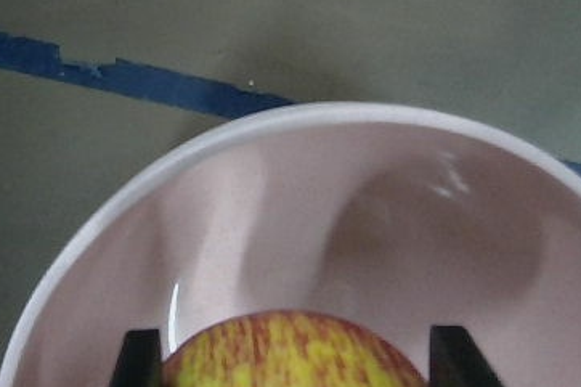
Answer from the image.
three-part end effector move to the bowl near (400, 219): 35 millimeters right; 17 millimeters up; 57 millimeters forward
